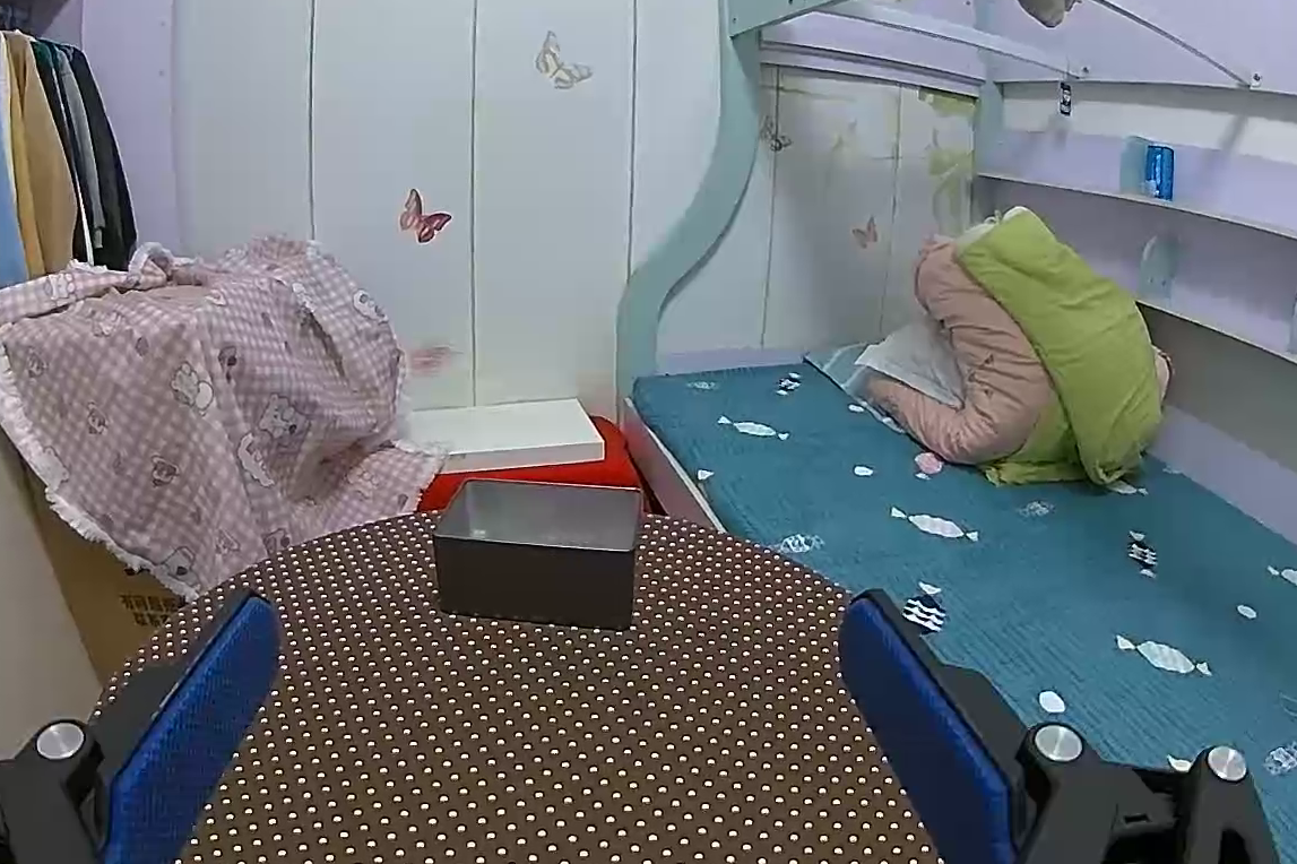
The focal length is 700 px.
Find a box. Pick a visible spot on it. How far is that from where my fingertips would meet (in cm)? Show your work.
Where the fingertips would meet: at (562, 593), depth ~ 12.9 cm
Box: at (516, 550), depth ~ 47.0 cm
Forward = object depth - fingertip depth = 47.0 - 12.9 = 34.1 cm
Right of the fingertips ~ -2.9 cm
Down from the fingertips ~ 6.5 cm
Straight-line distance = sqrt(forward**2 + right**2 + down**2) = sqrt(34.1**2 + (-2.9)**2 + 6.5**2) = 34.8 cm
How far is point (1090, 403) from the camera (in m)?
1.103
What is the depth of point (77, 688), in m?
1.046
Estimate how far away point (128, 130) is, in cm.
135.4
